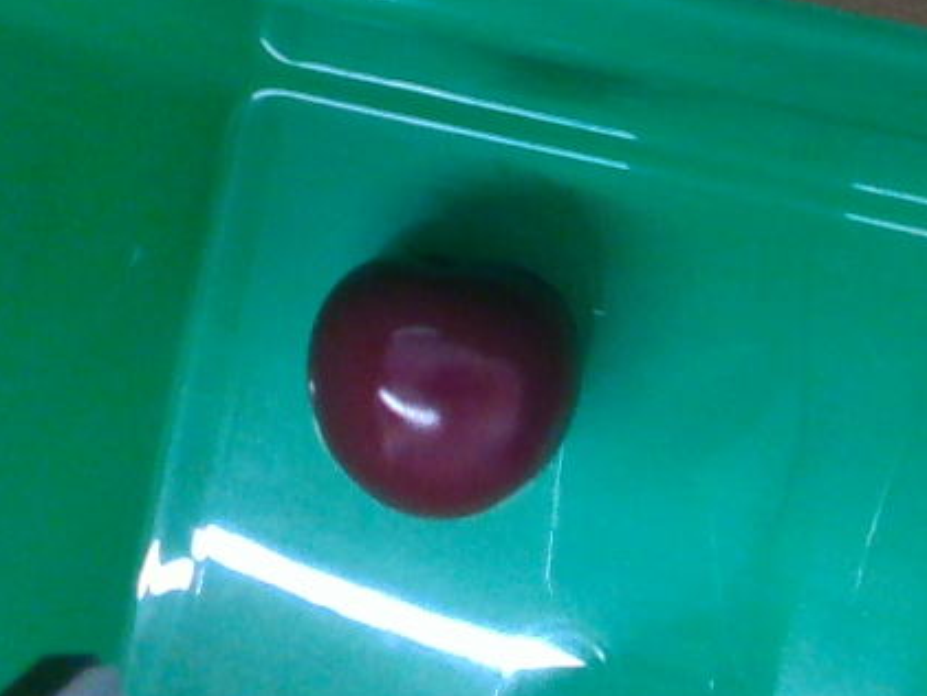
Is the green tray seen at column 919, row 289 neither left of the centre nor in the exact middle of the photo?
[a] no [b] yes
b

If the green tray seen at column 919, row 289 were pushed sideways toward the image's nearest edge, would it go left or right?
[a] right [b] left
a

